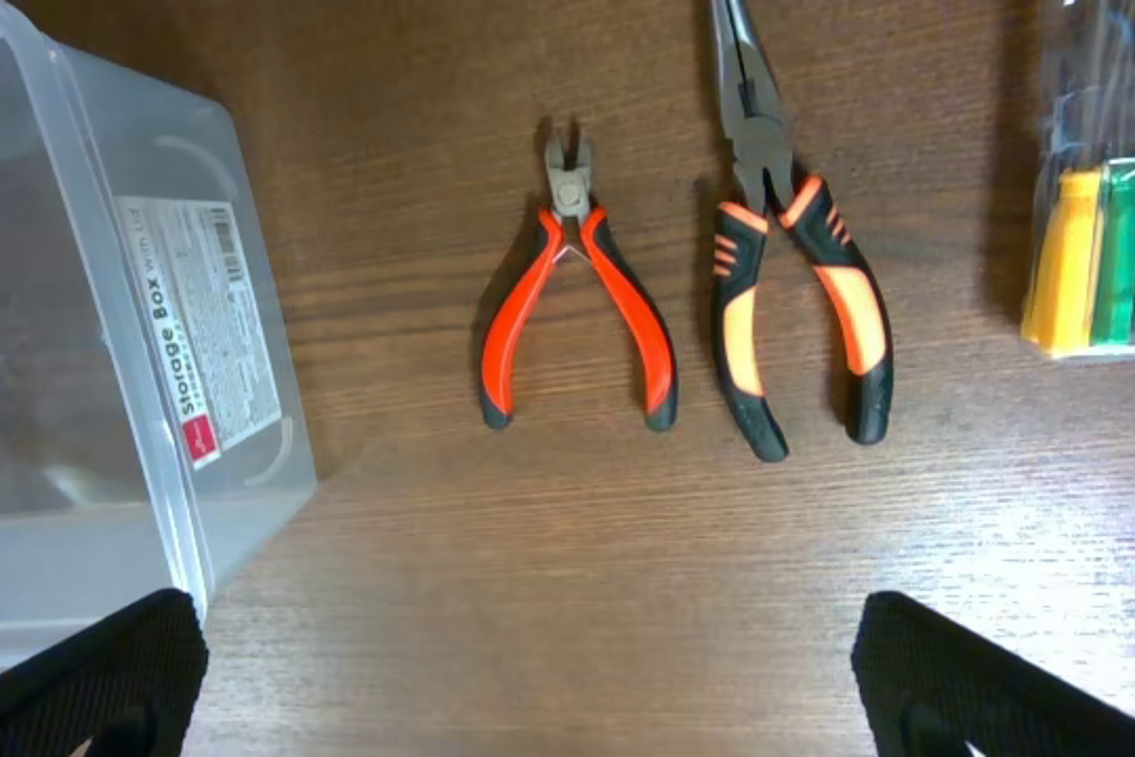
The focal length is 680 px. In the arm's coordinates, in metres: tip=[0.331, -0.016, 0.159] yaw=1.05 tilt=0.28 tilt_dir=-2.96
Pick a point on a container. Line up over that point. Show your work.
Container: pixel (85, 453)
Spot straight below the gripper: (610, 376)
Error right in the image ≈ -0.240 m
Error up in the image ≈ -0.048 m
Image right, in the arm's axes = (cos(yaw), sin(yaw)) = (cos(1.05), sin(1.05)) = (0.498, 0.867)
Image up, in the arm's axes = (-sin(yaw), cos(yaw)) = (-0.867, 0.498)
Move = error right × image right + error up × image up = -0.240 × (0.498, 0.867) + (-0.048) × (-0.867, 0.498) = (-0.078, -0.232) m
Goal = tip + move = (0.331, -0.016) + (-0.078, -0.232) = (0.253, -0.248) m
Length of the move = √((-0.078)² + (-0.232)²) = 0.245 m
Lined up already (within 0.02 m)? 0.245 ≥ 0.02, so no
